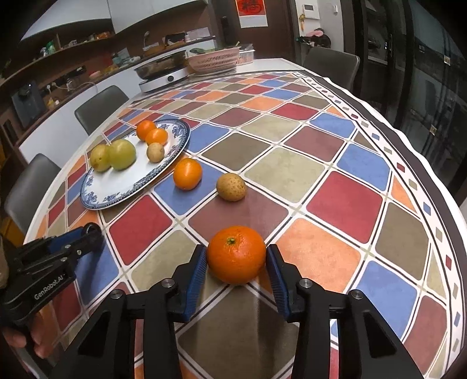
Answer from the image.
**Question:** gripper aperture needed for the orange @ x=235, y=253? In m, please. Number only.
**Answer:** 0.038

**Question:** Which one is less deep in the scene, the tan fruit @ x=154, y=152 or the orange @ x=235, y=253?
**Answer:** orange

**Question:** Width of the speckled brown fruit @ x=231, y=187 please. In m, please. Number only.
**Answer:** 0.027

**Question:** What distance separates the plate @ x=102, y=190 from the camera? In m, please. Number only.
**Answer:** 0.217

**Question:** Estimate how far from the lens the speckled brown fruit @ x=231, y=187 is. In m, please. Number only.
**Answer:** 0.157

